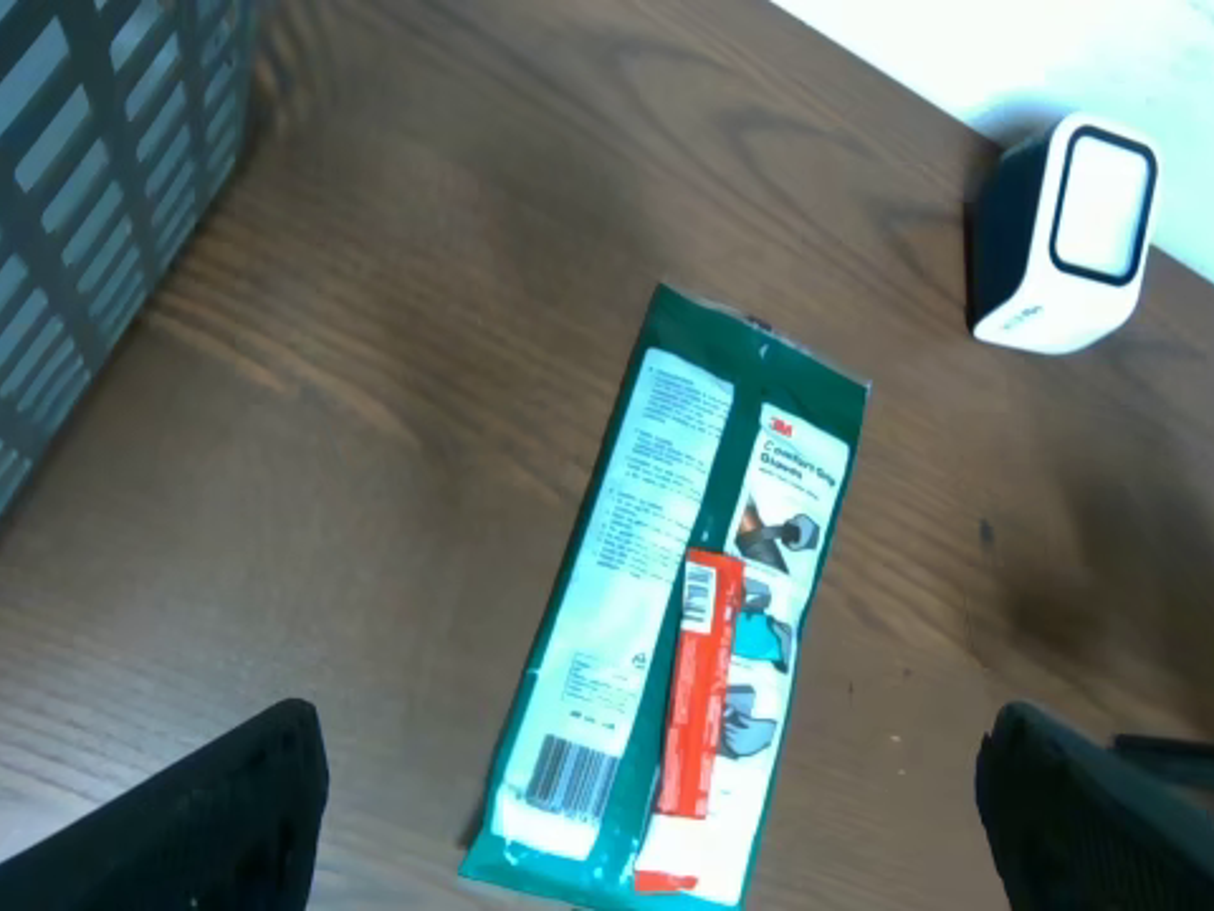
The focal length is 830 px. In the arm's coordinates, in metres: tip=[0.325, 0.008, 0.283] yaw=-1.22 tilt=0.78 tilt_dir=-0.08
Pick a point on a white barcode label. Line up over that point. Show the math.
White barcode label: pixel (575, 770)
Going straight down, the gripper lands at: (385, 677)
Gap right in the image ≈ 0.083 m
Gap up in the image ≈ -0.040 m
Image right, in the arm's axes = (cos(yaw), sin(yaw)) = (cos(-1.22), sin(-1.22)) = (0.344, -0.939)
Image up, in the arm's axes = (-sin(yaw), cos(yaw)) = (0.939, 0.344)
Move = gap right * image right + gap up * image up = 0.083 * (0.344, -0.939) + (-0.040) * (0.939, 0.344) = (-0.009, -0.092) m
New position = tip + move = (0.325, 0.008) + (-0.009, -0.092) = (0.316, -0.084) m
Length of the move = sqrt((-0.009)^2 + (-0.092)^2) = 0.092 m
Lined up already (within 0.02 m)? 0.092 >= 0.02, so no
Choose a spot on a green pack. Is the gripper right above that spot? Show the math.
Green pack: pixel (732, 431)
Going straight down, the gripper lands at: (385, 677)
Gap right in the image ≈ 0.163 m
Gap up in the image ≈ 0.126 m
Image right, in the arm's axes = (cos(yaw), sin(yaw)) = (cos(-1.22), sin(-1.22)) = (0.344, -0.939)
Image up, in the arm's axes = (-sin(yaw), cos(yaw)) = (0.939, 0.344)
Move = gap right * image right + gap up * image up = 0.163 * (0.344, -0.939) + 0.126 * (0.939, 0.344) = (0.174, -0.110) m
New position = tip + move = (0.325, 0.008) + (0.174, -0.110) = (0.499, -0.102) m
Length of the move = sqrt(0.174^2 + (-0.110)^2) = 0.206 m
Lined up (within 0.02 m)? 0.206 >= 0.02, so no
